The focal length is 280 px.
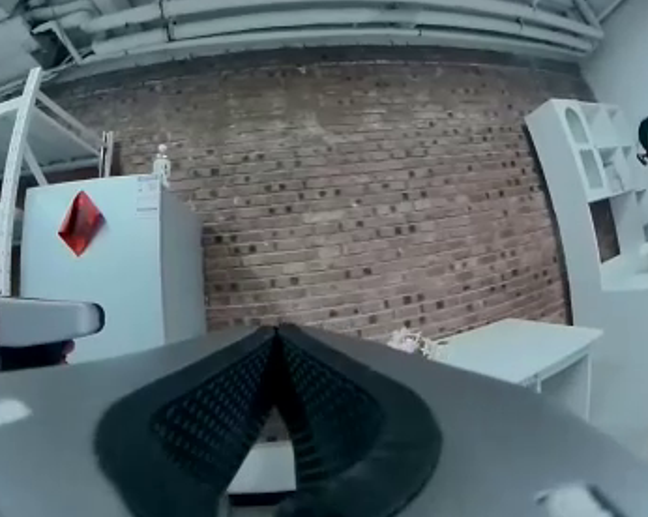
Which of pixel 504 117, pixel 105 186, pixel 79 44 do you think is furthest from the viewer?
pixel 504 117

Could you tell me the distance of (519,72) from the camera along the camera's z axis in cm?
171.2

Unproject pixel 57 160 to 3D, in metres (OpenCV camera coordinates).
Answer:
(-1.477, -0.470, 1.083)

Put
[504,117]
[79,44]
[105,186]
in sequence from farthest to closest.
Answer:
[504,117]
[79,44]
[105,186]

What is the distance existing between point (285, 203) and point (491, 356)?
1.131 meters

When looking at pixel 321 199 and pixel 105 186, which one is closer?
pixel 105 186

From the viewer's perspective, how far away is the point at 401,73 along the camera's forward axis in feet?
5.034

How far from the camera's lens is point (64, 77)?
1.138 m

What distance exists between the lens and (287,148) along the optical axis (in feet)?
4.563

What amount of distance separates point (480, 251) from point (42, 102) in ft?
7.616

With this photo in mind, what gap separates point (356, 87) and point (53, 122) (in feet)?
5.316

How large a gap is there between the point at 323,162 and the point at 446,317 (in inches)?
40.87

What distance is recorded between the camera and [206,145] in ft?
4.331

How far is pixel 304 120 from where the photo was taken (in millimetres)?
1413

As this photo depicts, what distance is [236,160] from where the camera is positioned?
1.344 metres

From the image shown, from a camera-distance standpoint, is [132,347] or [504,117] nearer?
[132,347]

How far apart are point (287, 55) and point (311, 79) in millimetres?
242

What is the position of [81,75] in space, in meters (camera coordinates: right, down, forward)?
(-1.606, -1.145, 1.185)

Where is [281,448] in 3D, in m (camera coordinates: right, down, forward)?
(-0.170, 0.926, 1.298)

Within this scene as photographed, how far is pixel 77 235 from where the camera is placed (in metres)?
0.647

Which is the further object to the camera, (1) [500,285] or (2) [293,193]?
(1) [500,285]

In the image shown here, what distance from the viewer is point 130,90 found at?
1255mm

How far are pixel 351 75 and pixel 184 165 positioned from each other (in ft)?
3.688
